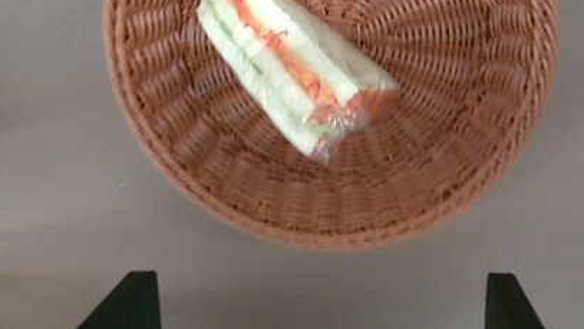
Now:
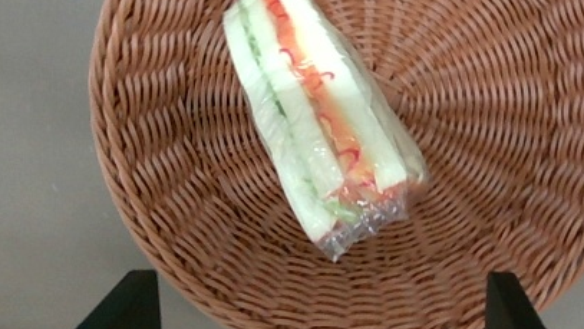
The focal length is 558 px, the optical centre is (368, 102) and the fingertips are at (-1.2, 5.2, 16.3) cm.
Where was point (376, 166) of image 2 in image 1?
[334, 89]
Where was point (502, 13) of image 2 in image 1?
out of view
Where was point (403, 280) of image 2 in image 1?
[410, 169]
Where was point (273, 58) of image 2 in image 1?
[241, 33]
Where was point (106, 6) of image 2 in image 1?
[106, 36]
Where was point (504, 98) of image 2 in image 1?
[437, 1]
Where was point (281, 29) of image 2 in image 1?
[240, 9]
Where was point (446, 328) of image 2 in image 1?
[446, 193]
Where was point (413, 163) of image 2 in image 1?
[370, 77]
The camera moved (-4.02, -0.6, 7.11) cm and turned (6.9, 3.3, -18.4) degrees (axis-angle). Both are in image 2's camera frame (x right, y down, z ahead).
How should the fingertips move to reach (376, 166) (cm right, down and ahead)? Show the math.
Match in image 1: (334, 89)
Lens distortion: small
Without the rotation = (334, 89) rotated by (-6.9, -3.3, 18.4) degrees = (297, 140)
Shift in x = 297 - 376 = -79 px
Pixels from centre = 297 - 368 = -71 px
Depth = (focal length · move right - pixels from centre · move ahead) / shift = (558 · (-4.02) - (-71) · 7.11) / (-79) = (-2243.16 - (-504.81)) / (-79) = -1738.35 / (-79) = 22.0 cm
Right of the camera = (x - centre x) · depth / focal length = (376 - 368) · 22.0 / 558 = 0.3 cm
Down from the camera = (y - centre y) · depth / focal length = (166 - 102) · 22.0 / 558 = 2.5 cm
From the fingertips = (right, down, depth) - fingertips = (0.3, 2.5, 22.0) - (-1.2, 5.2, 16.3) = (1.5, -2.7, 5.7) cm
Between the fingers? no
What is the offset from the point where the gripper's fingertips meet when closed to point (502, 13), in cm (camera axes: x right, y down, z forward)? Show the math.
Match in image 1: out of view, so can't triangulate
Estimated depth ≈ 31.7 cm
Right of the camera = (x - centre x) · depth / focal length = (502 - 368) · 31.7 / 558 = 7.6 cm
Down from the camera = (y - centre y) · depth / focal length = (13 - 102) · 31.7 / 558 = -5.1 cm
From the fingertips = (right, down, depth) - fingertips = (7.6, -5.1, 31.7) - (-1.2, 5.2, 16.3) = (8.8, -10.3, 15.4) cm
Between the fingers? no
